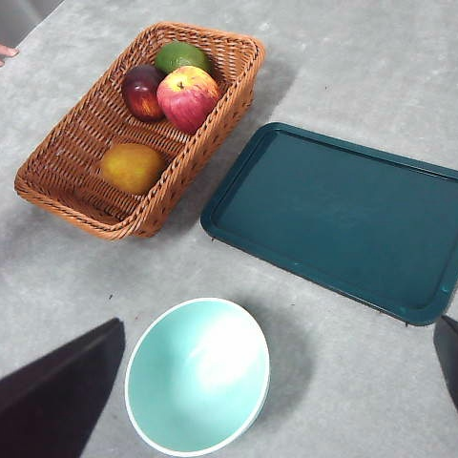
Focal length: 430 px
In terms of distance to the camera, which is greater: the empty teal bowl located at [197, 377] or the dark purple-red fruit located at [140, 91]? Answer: It would be the dark purple-red fruit.
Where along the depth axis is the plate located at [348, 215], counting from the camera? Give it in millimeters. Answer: The depth is 438 mm.
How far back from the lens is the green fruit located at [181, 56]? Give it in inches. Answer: Close to 20.9 in.
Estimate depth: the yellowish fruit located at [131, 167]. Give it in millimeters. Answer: Roughly 481 mm.
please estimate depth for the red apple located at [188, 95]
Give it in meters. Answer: Around 0.478 m.
